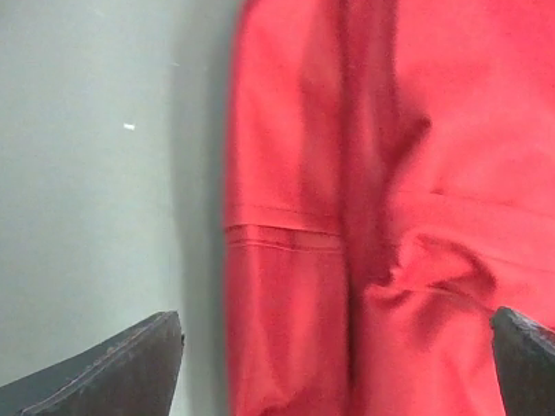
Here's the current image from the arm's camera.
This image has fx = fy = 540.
Estimate the camera's range to pixel 511,117. Report lengths in cm. Just the number. -> 25.3
How much distance separates the camera from pixel 411,299? Report lengths in cm. Just the number. -> 26.7
What depth would a depth sensor at the camera report for pixel 212,408? Report lengths in cm. Just the number. -> 28.9
At what distance from the camera does pixel 448,32 appear? Report lengths in cm. Just the number. -> 26.1
Measure how far pixel 265,327 and pixel 48,312 are from each other. Report lengths in cm. Just the number. -> 10.9
